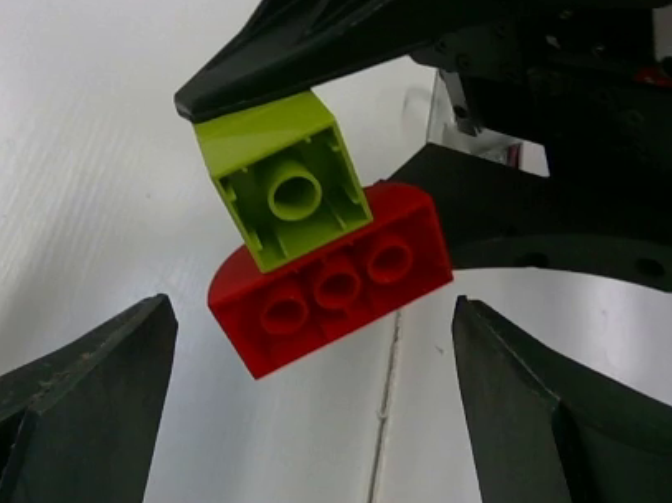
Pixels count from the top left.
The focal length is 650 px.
In the direction the gripper is pointing, how far off is the yellow-green brick? ~34 mm
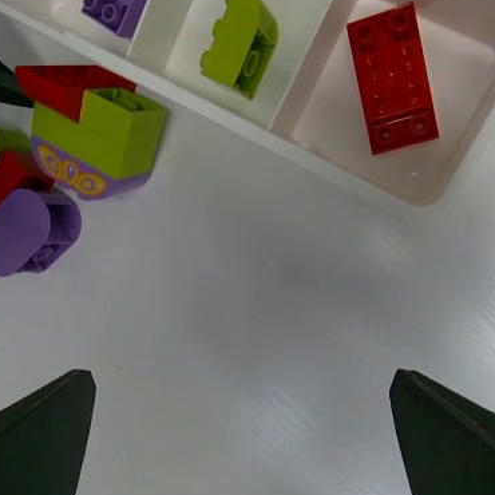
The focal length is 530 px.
In the direction the gripper is pointing, how far off is the white plastic tray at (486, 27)? ~167 mm
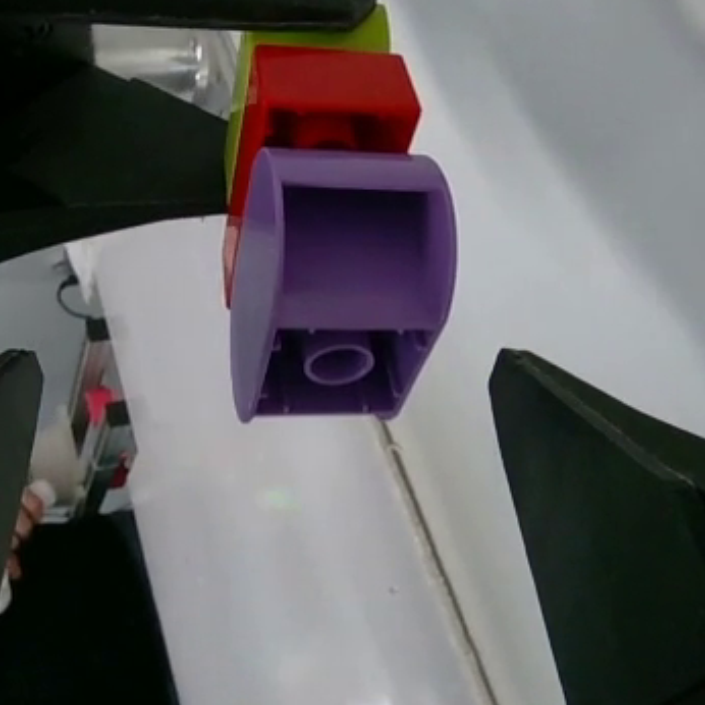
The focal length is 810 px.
In the direction the gripper is pointing, how far off is the smooth yellow-green brick at (371, 37)? ~66 mm
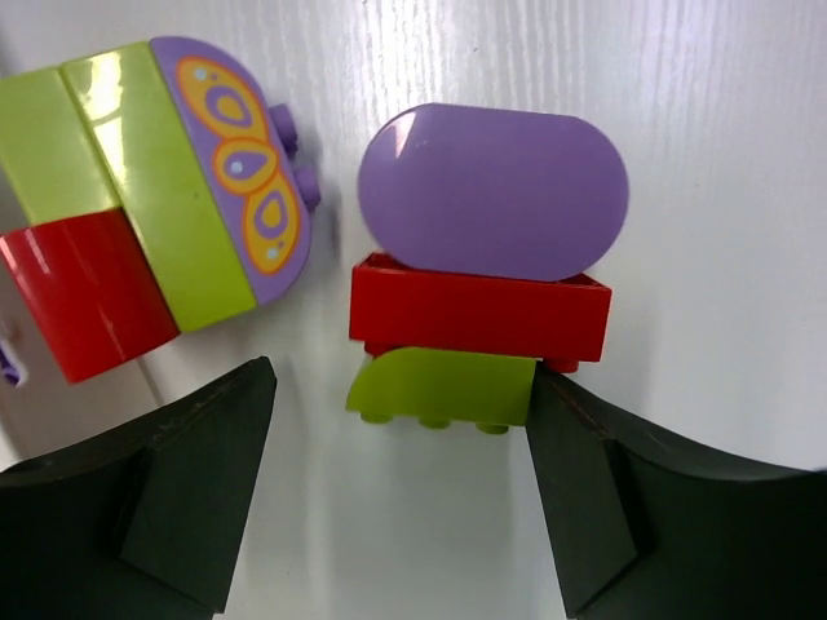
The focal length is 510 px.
In the direction the gripper is pointing, how far off is the green brick at (119, 87)? ~27 mm
